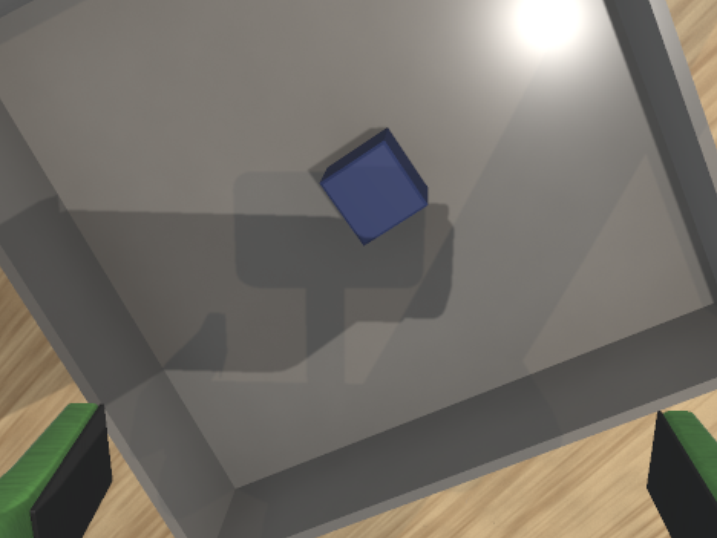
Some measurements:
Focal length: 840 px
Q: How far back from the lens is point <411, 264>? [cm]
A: 37.9 centimeters or so.
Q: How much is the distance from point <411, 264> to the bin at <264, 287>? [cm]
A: Straight line: 6.9 centimeters.
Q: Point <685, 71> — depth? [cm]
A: Approximately 28.5 centimeters.
